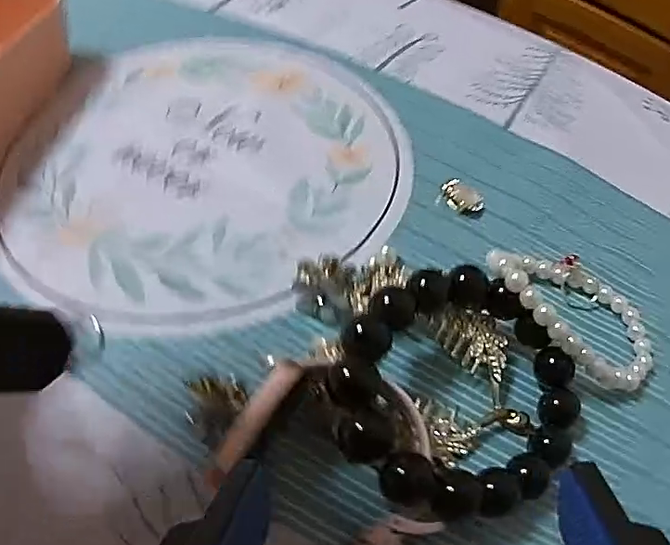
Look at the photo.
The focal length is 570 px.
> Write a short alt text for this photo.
Several pieces of jewelry lie on a table in front of a gripper.
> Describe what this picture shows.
A gripper's blue-tipped fingers reach toward a beaded bracelet, a string of small pearl-like beads and gold-coloured ornaments on a teal surface, beside a white round piece with a floral wreath design.
> Tell me how far into the scene the pink strap seen at 264,415 sits, measured from the camera. Answer in centimetres. Just the number.
15.0
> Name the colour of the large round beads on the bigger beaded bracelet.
Glossy black
